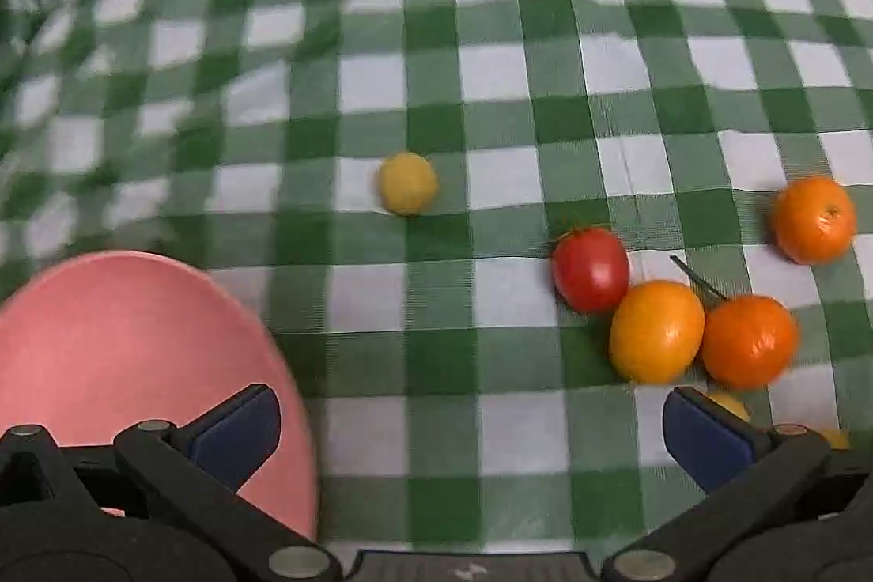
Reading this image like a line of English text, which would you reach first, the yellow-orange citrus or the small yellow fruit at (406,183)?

the small yellow fruit

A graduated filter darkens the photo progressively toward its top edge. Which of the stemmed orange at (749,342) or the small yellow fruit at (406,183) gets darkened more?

the small yellow fruit

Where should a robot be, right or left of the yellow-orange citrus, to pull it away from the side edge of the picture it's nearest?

left

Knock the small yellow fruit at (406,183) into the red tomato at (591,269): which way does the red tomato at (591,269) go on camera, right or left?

right

